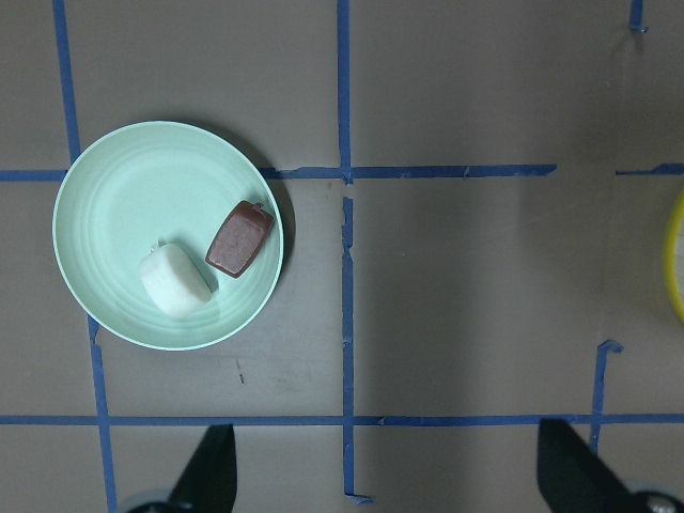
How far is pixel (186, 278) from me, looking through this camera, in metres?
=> 0.427
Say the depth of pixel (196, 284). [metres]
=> 0.433
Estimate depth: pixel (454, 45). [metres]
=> 0.419
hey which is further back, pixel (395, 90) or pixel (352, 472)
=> pixel (352, 472)
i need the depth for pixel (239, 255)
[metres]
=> 0.412
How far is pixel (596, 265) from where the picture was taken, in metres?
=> 0.453
